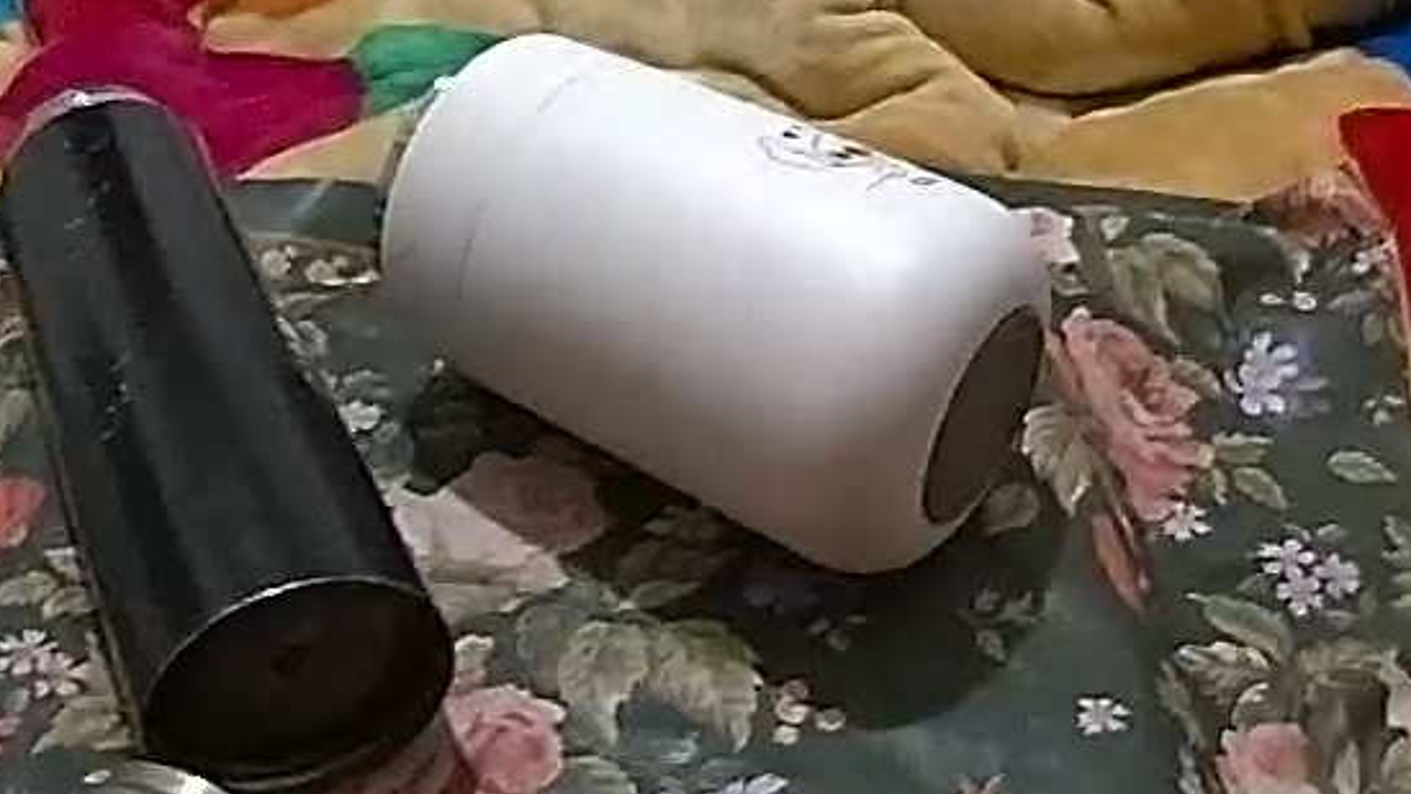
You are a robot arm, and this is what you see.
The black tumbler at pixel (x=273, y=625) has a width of 58 mm.
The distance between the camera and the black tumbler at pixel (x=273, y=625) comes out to 283 mm.
